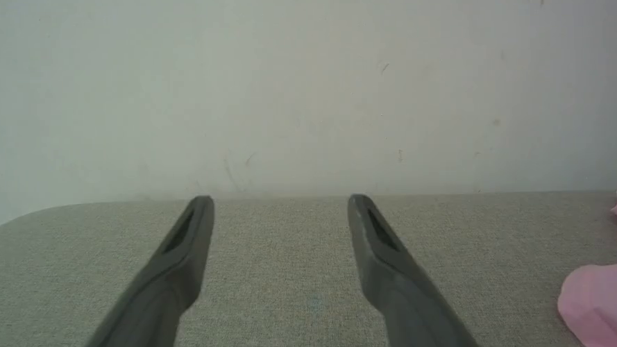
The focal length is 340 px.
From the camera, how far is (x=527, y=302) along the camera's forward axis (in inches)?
9.31

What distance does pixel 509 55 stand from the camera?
0.397 meters

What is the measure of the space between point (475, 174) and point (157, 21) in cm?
45.0

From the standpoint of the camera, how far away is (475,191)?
491 mm

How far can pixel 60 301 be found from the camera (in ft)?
0.911

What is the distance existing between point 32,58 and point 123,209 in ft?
0.708

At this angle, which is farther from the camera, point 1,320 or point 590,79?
point 590,79

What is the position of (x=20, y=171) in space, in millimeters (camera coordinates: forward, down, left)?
(465, -2, 417)

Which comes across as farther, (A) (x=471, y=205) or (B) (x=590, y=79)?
(B) (x=590, y=79)

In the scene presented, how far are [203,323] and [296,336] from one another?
0.069m

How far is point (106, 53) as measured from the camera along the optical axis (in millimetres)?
385

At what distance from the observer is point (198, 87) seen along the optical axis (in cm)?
40.7

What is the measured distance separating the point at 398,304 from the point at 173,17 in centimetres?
39.6

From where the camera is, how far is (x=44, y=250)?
345mm

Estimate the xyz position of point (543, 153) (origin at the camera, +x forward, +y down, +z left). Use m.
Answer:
(0.463, -0.028, -0.314)

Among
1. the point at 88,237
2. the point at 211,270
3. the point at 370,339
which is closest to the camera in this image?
the point at 370,339

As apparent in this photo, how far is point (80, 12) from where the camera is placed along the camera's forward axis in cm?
36.0

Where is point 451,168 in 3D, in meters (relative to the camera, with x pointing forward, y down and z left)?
(0.473, -0.007, -0.194)

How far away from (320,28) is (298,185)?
0.696ft

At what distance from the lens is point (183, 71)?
15.63 inches

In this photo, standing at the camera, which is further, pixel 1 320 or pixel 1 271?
pixel 1 271

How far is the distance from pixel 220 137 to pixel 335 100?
157 mm

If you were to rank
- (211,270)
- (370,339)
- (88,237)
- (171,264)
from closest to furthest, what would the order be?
1. (171,264)
2. (370,339)
3. (211,270)
4. (88,237)
